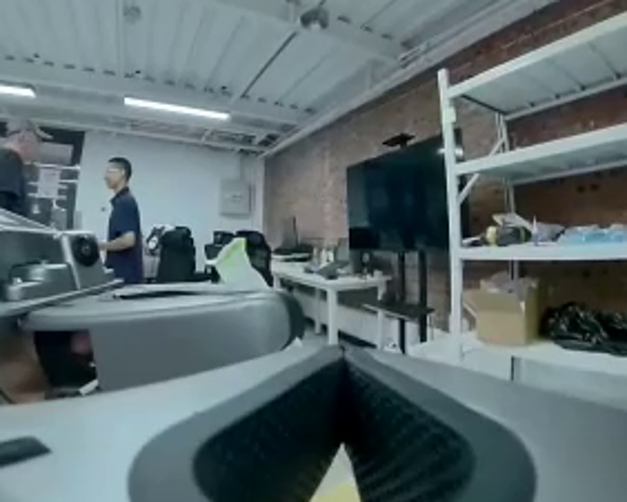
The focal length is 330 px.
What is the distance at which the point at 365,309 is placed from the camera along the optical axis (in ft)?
9.582

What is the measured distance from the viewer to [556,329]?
1.077 meters

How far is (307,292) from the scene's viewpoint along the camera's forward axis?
12.152 feet

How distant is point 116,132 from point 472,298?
4706 mm

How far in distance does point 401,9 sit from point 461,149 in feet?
4.140

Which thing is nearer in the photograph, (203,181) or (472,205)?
(472,205)

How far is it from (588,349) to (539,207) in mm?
885

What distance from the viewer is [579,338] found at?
100.4cm

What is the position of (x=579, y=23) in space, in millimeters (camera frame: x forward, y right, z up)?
(1180, 1414, 1149)

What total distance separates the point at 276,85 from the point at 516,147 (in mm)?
2540

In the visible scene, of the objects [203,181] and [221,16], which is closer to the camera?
[221,16]

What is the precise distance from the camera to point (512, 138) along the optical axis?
166.0 centimetres

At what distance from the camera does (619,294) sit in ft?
4.064

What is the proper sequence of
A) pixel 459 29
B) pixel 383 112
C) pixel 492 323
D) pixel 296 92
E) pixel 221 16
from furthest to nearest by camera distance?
pixel 296 92 → pixel 383 112 → pixel 221 16 → pixel 459 29 → pixel 492 323

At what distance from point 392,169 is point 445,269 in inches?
30.35

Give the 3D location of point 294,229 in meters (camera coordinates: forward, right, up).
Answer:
(3.579, -0.204, 0.220)

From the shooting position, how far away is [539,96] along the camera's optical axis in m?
1.357

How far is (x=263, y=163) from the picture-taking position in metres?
4.985

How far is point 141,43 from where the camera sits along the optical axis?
238.8cm

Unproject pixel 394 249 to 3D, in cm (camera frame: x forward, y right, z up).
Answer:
(213.1, 52.0, -0.2)

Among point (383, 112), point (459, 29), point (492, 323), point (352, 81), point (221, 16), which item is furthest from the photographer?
point (352, 81)

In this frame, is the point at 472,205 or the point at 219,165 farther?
the point at 219,165

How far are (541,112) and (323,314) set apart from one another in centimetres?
270.5
